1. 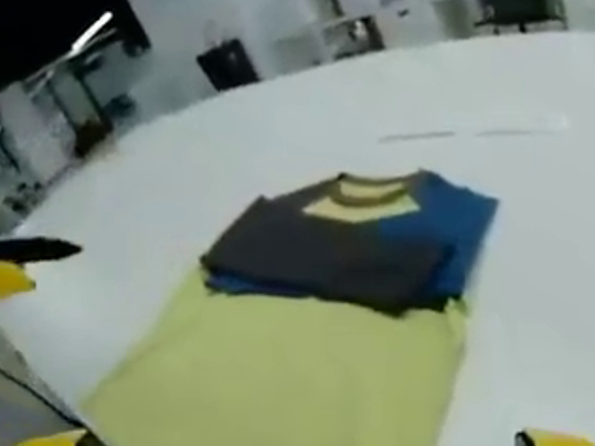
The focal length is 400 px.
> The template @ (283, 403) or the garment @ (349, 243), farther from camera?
The garment
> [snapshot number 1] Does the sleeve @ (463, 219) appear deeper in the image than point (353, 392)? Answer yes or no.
Yes
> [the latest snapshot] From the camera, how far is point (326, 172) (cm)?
Approx. 61.2 cm
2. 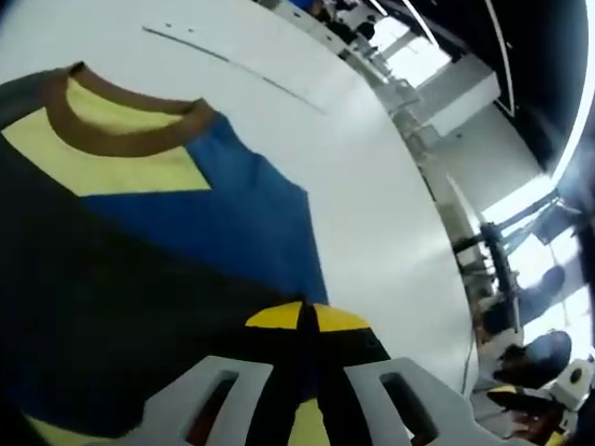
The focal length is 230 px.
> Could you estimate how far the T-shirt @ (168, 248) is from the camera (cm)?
Approx. 10.2 cm
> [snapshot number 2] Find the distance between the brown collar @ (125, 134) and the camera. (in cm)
Approx. 10.3 cm
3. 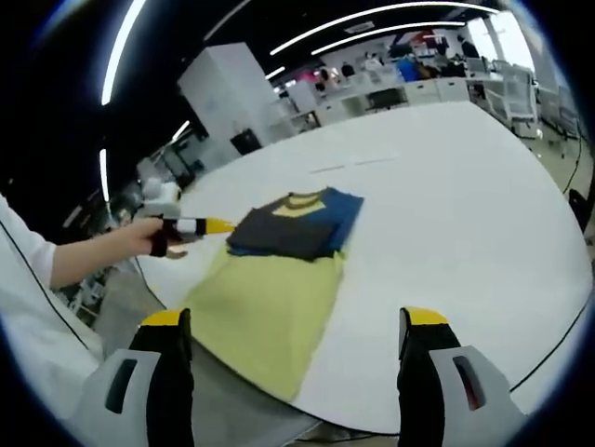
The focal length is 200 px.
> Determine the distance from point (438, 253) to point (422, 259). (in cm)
Approx. 2.7 cm
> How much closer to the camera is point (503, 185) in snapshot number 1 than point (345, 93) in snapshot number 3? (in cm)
175.1 cm
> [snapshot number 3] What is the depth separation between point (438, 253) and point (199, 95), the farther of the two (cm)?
Approx. 239.2 cm
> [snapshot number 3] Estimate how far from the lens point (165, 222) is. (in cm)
Approx. 29.7 cm
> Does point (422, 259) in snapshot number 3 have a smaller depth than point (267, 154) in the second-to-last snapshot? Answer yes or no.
No
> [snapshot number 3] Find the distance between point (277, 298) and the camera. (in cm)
Approx. 31.3 cm
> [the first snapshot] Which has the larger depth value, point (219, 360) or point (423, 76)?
Point (423, 76)
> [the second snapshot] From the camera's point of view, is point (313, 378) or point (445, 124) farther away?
Point (445, 124)
